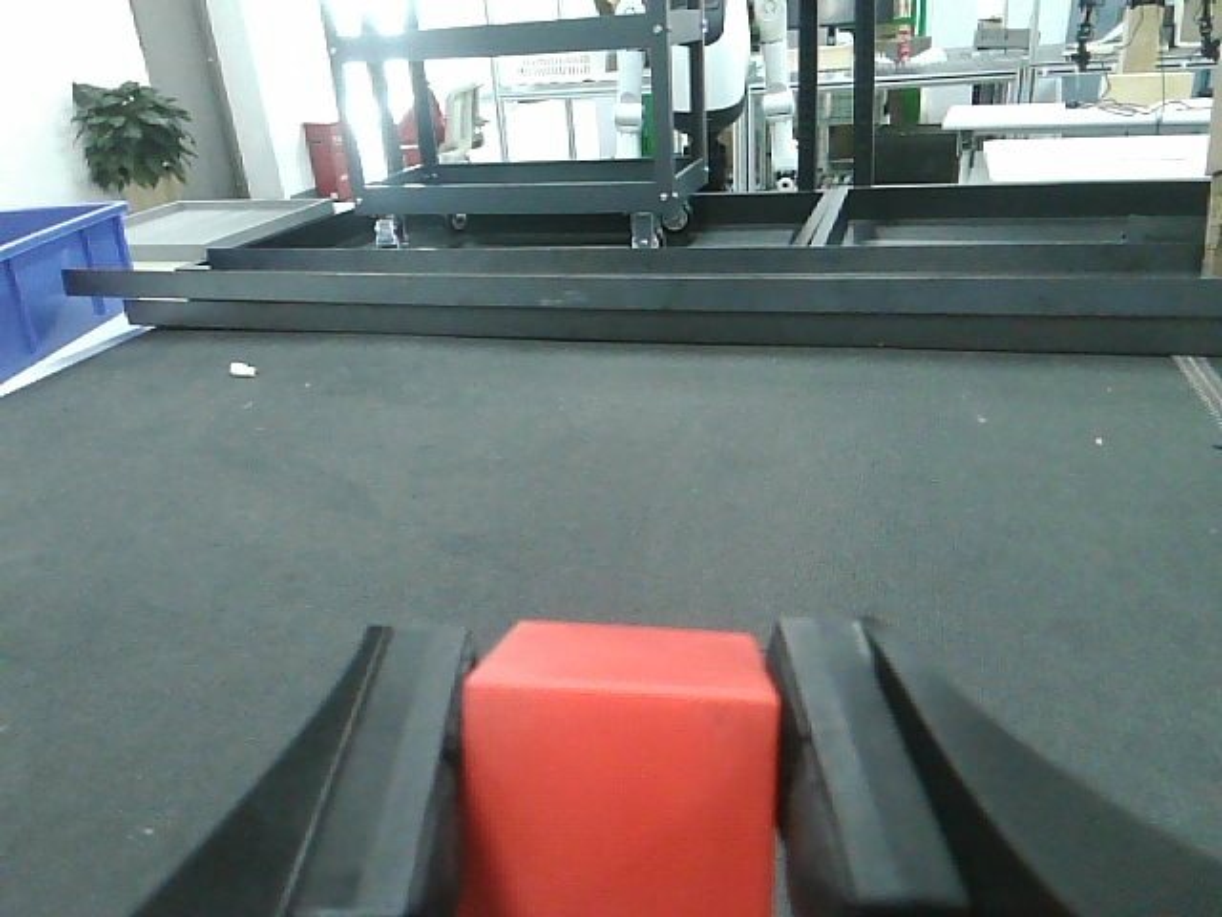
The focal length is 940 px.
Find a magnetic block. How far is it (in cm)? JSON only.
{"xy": [621, 744], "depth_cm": 9.5}
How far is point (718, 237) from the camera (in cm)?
186.3
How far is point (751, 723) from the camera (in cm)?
9.4
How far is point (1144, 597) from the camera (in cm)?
58.7
